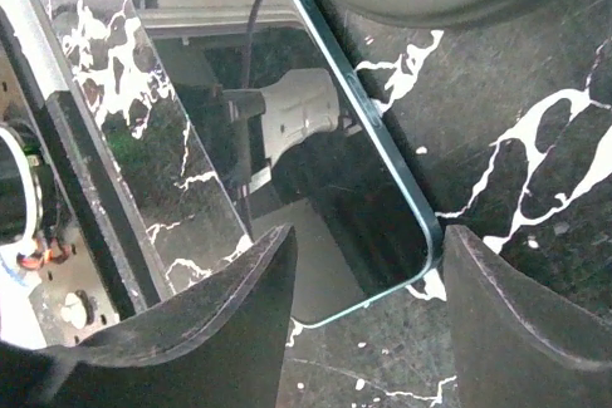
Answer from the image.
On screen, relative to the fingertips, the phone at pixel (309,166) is higher.
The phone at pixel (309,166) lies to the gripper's left.
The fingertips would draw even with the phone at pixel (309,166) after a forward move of 3.1 cm.
